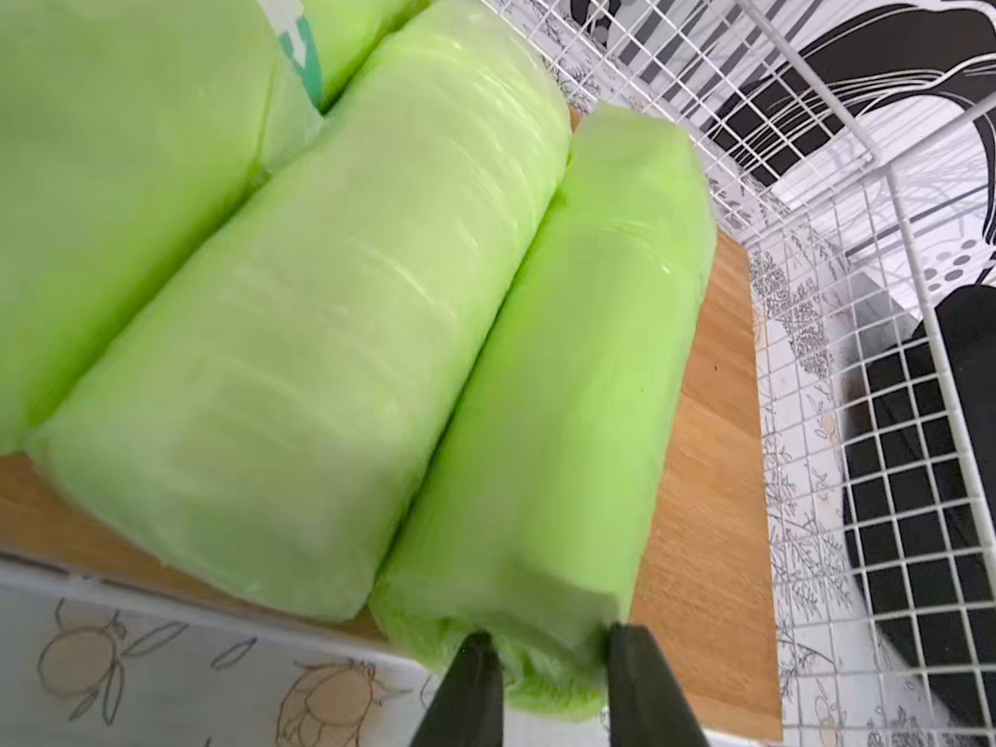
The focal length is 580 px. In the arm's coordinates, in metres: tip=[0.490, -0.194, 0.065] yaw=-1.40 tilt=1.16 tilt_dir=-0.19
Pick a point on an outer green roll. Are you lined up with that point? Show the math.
Outer green roll: pixel (553, 379)
Where the gripper would land, going straight down: (550, 652)
Gap right in the image ≈ -0.002 m
Gap up in the image ≈ 0.045 m
Image right, in the arm's axes = (cos(yaw), sin(yaw)) = (cos(-1.40), sin(-1.40)) = (0.170, -0.985)
Image up, in the arm's axes = (-sin(yaw), cos(yaw)) = (0.985, 0.170)
Move = gap right × image right + gap up × image up = -0.002 × (0.170, -0.985) + 0.045 × (0.985, 0.170) = (0.044, 0.010) m
Target = tip + move = (0.490, -0.194) + (0.044, 0.010) = (0.534, -0.184) m
Distance to move = √(0.044² + 0.010²) = 0.045 m
Lined up (within 0.02 m)? 0.045 ≥ 0.02, so no
